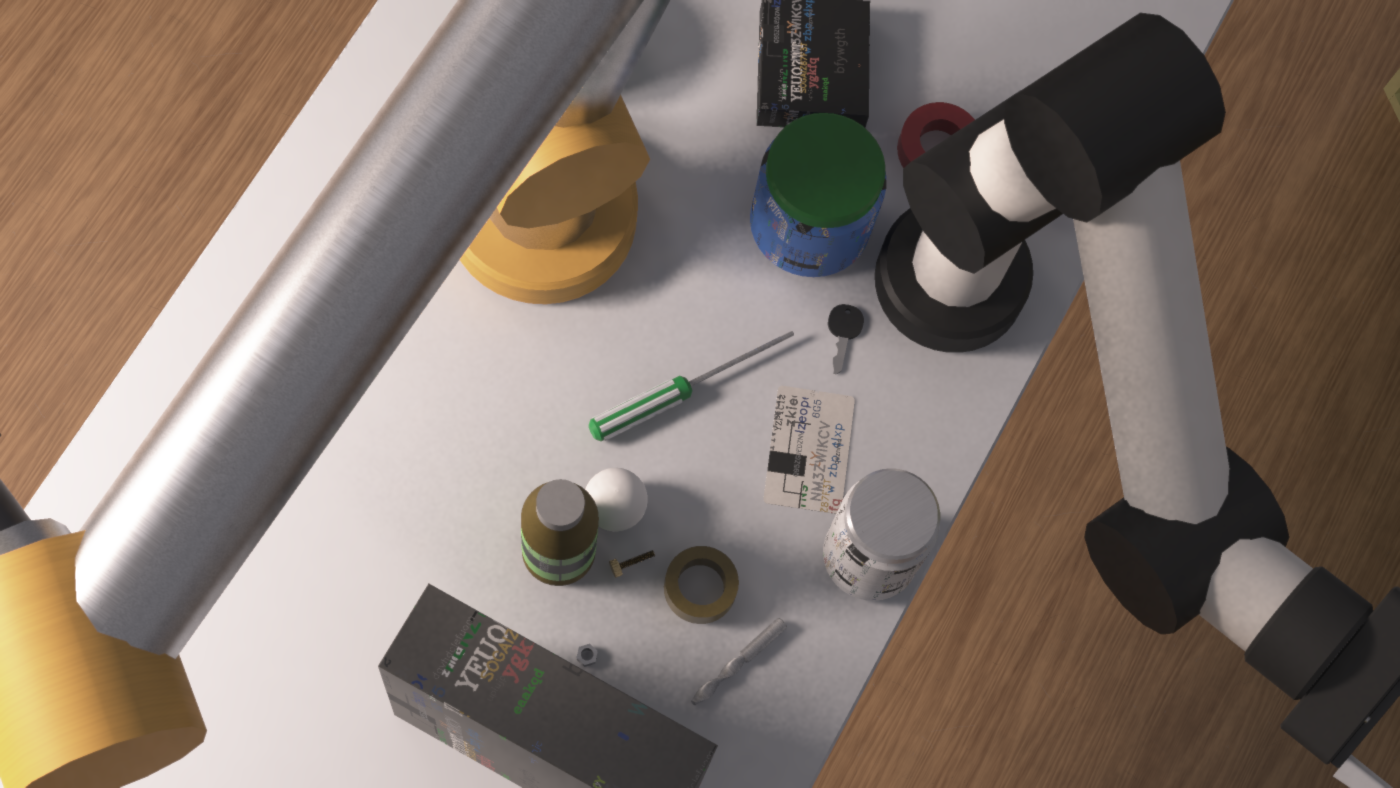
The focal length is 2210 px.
Question: Tell me if the key at pixel (844,330) is beyond 2.4 ft from the camera.
Options: No | Yes
Answer: Yes

Question: Estimate depth: the screwdriver at pixel (658,399).
Options: 8.7 ft | 1.6 ft | 4.9 ft | 2.8 ft
Answer: 4.9 ft

Question: Give me the depth of the bottle at pixel (559,532).
Options: 2.7 ft | 4.6 ft
Answer: 4.6 ft

Question: Is the spot at (638,500) more than 10 ft from where the picture was taken?
Options: Yes | No
Answer: No

